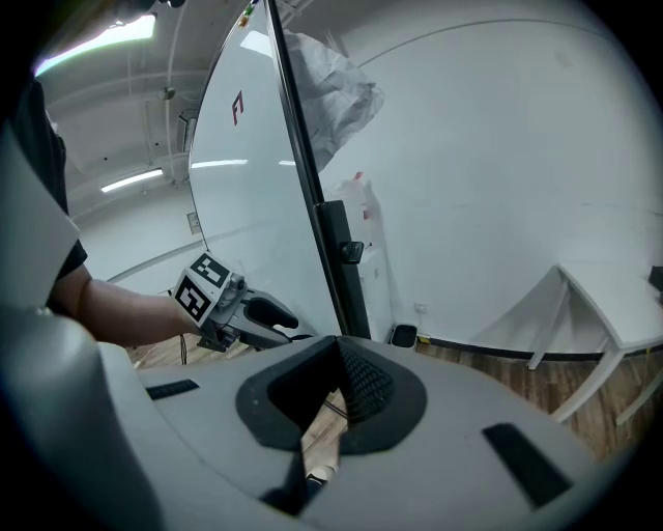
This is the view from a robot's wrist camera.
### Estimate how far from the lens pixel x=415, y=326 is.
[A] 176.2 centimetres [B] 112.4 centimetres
[B] 112.4 centimetres

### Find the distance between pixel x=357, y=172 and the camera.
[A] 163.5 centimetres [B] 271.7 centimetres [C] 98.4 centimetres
[C] 98.4 centimetres

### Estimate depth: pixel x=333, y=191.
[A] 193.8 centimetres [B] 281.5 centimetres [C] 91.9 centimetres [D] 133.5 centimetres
[C] 91.9 centimetres

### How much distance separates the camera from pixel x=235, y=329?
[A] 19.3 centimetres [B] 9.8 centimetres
[A] 19.3 centimetres

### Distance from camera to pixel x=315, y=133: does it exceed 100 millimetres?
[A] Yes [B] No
[A] Yes

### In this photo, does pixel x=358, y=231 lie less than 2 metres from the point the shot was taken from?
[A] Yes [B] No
[A] Yes

